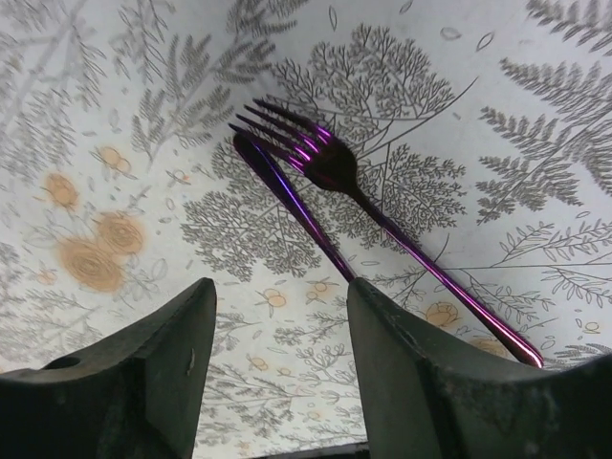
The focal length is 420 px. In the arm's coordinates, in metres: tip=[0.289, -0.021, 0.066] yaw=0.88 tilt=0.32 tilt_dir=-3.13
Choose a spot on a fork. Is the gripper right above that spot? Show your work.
Fork: pixel (316, 153)
Spot straight below the gripper: (309, 197)
Offset right in the image ≈ 0.003 m
Offset up in the image ≈ 0.025 m
Image right, in the arm's axes = (cos(yaw), sin(yaw)) = (cos(0.88), sin(0.88)) = (0.637, 0.771)
Image up, in the arm's axes = (-sin(yaw), cos(yaw)) = (-0.771, 0.637)
Move = offset right × image right + offset up × image up = 0.003 × (0.637, 0.771) + 0.025 × (-0.771, 0.637) = (-0.017, 0.018) m
New position = tip + move = (0.289, -0.021) + (-0.017, 0.018) = (0.272, -0.003) m
Length of the move = √((-0.017)² + 0.018²) = 0.025 m
Lined up (within 0.02 m)? 0.025 ≥ 0.02, so no
